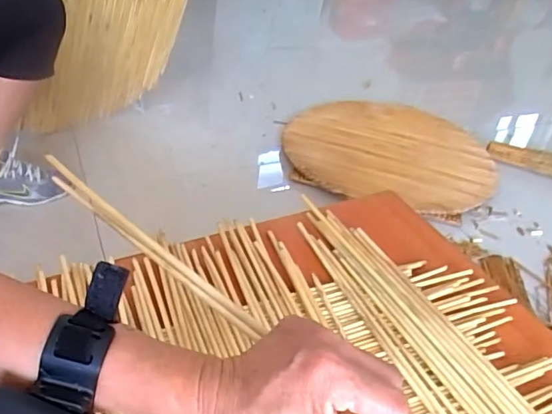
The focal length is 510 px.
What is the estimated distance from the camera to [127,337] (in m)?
0.317

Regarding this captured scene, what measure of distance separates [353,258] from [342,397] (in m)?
0.476

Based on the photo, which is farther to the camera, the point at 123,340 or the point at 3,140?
the point at 3,140

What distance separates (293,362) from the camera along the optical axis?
291mm

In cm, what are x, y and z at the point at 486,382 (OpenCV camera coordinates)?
(24.5, 20.6, 60.1)

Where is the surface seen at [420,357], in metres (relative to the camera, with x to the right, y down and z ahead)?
(0.175, 0.185, 0.623)

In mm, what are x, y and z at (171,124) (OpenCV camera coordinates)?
(-319, -248, 1554)

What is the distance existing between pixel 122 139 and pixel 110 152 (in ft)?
0.180

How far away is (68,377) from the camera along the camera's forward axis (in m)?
0.297

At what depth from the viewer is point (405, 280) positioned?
0.717 m

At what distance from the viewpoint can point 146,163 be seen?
4.754ft

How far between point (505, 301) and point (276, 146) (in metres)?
0.864

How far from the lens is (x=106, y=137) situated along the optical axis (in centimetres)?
144.8

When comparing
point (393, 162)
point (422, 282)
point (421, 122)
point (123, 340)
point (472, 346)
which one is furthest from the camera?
point (421, 122)

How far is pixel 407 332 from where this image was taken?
25.43 inches

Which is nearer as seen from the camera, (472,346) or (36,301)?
(36,301)

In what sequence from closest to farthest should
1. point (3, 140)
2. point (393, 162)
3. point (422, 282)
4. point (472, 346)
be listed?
point (472, 346) → point (422, 282) → point (3, 140) → point (393, 162)

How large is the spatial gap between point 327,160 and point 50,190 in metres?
0.707

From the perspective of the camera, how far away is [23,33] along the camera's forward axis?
101.0 cm

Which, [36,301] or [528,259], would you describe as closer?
[36,301]

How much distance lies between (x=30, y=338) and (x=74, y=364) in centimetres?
3.3

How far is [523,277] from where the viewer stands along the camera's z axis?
1.149 m

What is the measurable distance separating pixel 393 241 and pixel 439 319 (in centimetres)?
21.7
